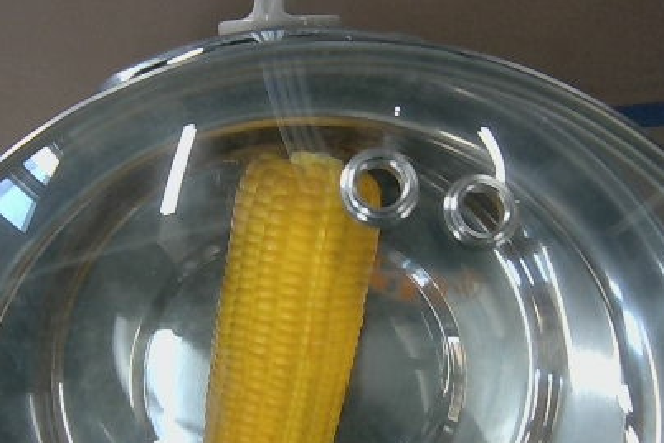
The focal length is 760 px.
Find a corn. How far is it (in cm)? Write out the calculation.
Location: (298, 257)
Endpoints: (215, 333), (353, 354)
Apparent size = √((353 − 215)² + (354 − 333)²) = 140 px
Real size ≈ 4.8 cm
Distance from the camera = focal length × real size / apparent size = 760 × 4.8 / 140 = 26.1 cm
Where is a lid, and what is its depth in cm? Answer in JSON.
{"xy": [580, 349], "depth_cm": 25.0}
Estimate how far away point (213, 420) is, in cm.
26.9
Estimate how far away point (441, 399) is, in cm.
30.7
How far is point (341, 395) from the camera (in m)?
0.27
